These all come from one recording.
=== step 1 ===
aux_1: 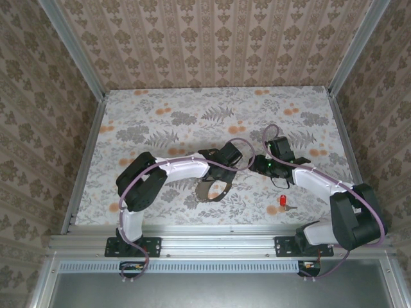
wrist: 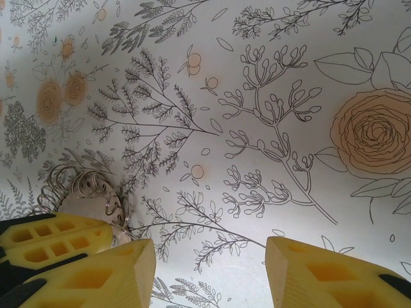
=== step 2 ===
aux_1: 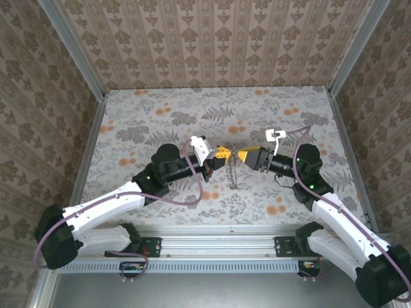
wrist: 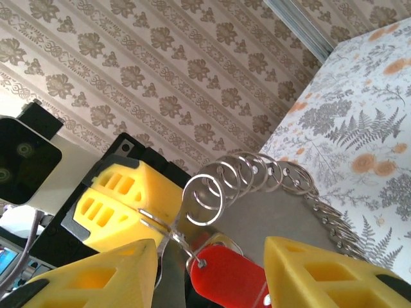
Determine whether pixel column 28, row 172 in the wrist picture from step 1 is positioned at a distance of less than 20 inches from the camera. yes
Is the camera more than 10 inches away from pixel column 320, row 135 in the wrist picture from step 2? yes
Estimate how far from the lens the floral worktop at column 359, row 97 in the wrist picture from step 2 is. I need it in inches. 21.2 inches
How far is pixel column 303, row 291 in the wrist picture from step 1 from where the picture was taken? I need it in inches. 2.4 inches
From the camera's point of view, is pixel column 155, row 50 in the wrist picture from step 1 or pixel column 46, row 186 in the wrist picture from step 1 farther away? pixel column 46, row 186 in the wrist picture from step 1
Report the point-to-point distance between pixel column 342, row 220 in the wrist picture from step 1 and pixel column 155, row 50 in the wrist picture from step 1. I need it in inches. 6.0 inches
